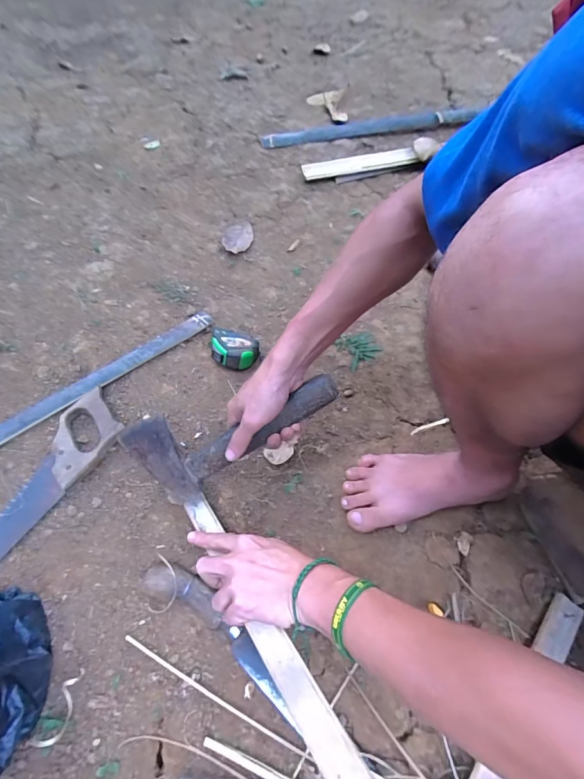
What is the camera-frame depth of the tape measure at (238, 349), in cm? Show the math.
Opposite edges: (210, 350), (260, 350)
True size across the line of sight: about 8.3 cm
Size in the image = 260 - 210 = 50 px
Focal length: about 390 px
Depth = focal length * true size / size in the image = 390 * 8.3 / 50 = 64.7 cm
